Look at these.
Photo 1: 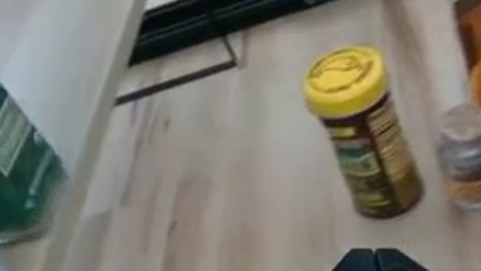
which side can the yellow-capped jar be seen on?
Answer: Right
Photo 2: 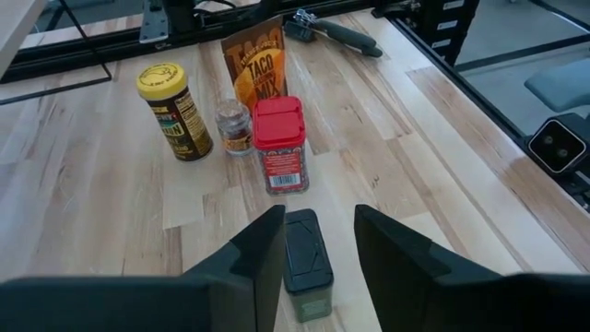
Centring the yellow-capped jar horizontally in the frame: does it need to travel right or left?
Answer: Right
